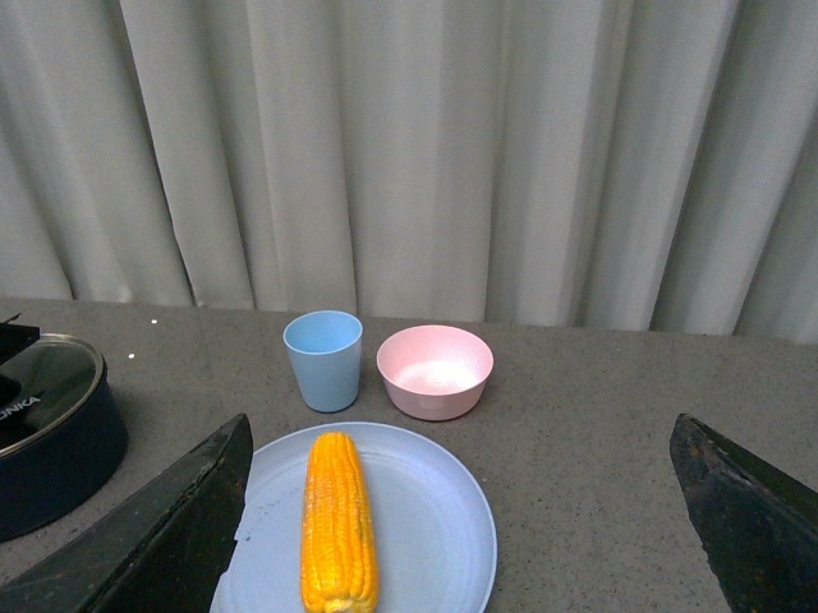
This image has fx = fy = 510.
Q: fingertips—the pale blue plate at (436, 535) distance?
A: 32.0 cm
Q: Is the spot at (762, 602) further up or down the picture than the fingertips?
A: down
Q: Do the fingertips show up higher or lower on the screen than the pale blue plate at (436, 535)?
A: higher
